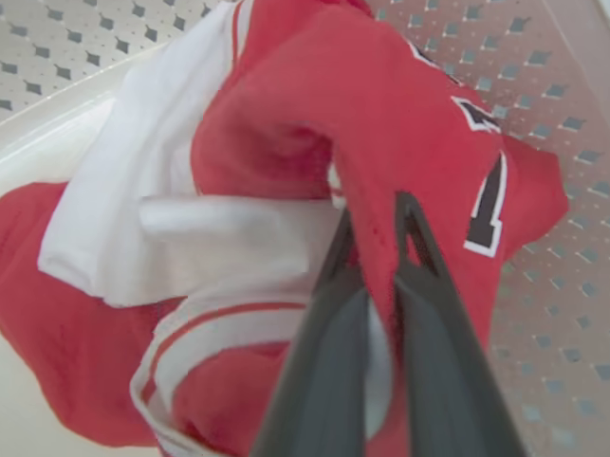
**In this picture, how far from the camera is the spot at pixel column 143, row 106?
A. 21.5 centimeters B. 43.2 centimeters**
A.

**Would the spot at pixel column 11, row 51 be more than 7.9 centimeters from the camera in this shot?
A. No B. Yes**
B.

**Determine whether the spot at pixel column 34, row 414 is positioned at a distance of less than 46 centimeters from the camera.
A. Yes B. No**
A.

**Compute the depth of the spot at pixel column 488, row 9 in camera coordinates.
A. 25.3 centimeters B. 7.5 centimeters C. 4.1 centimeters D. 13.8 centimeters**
D.

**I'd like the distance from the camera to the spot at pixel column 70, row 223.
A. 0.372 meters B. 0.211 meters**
B.

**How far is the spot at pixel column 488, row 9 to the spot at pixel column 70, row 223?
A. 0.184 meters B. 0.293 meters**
A.

